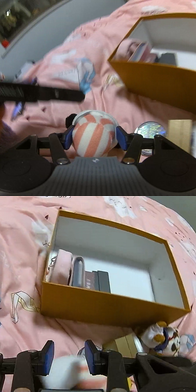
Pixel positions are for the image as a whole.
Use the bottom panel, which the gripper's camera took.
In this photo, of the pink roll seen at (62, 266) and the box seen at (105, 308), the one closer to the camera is the pink roll.
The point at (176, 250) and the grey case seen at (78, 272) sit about 68.9 centimeters from each other.
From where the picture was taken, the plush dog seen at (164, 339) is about 29.7 centimeters away.
